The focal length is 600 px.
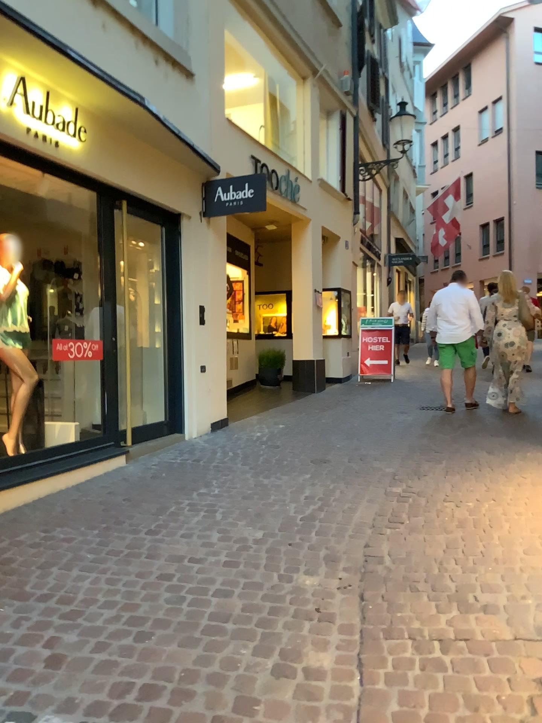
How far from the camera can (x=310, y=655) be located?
2.27 meters

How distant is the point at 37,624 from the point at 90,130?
352 cm

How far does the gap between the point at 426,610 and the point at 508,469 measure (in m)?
2.27

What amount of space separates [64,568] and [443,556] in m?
1.92

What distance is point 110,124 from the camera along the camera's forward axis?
189 inches

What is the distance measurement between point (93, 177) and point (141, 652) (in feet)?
11.7

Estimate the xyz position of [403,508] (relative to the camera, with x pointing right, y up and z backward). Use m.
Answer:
(0.86, -0.99, -3.85)

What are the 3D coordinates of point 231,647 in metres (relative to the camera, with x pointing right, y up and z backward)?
(-0.15, -1.14, -2.33)

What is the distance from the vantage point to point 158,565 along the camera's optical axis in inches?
120

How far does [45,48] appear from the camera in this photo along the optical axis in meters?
3.70

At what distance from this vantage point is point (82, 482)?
4.45 meters

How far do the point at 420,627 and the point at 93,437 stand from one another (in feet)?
10.9

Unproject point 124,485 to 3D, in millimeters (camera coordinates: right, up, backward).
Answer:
(-1075, -975, -4426)

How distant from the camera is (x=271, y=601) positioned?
2.68m

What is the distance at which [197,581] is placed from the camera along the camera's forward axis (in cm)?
286

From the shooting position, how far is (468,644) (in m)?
2.29

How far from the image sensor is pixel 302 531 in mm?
3520

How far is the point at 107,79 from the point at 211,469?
3.02 metres
